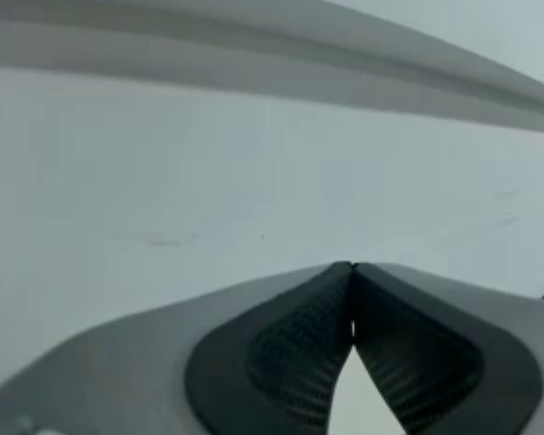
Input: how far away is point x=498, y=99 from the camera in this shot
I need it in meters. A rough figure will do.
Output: 0.83 meters.
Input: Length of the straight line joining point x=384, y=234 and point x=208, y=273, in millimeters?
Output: 405 millimeters.
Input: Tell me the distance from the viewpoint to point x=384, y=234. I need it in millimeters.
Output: 691 millimeters.
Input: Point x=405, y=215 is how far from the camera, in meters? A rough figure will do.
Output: 0.71 meters.
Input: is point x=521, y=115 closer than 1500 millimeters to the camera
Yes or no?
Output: Yes.
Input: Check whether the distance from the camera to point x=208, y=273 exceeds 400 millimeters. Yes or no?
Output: Yes.
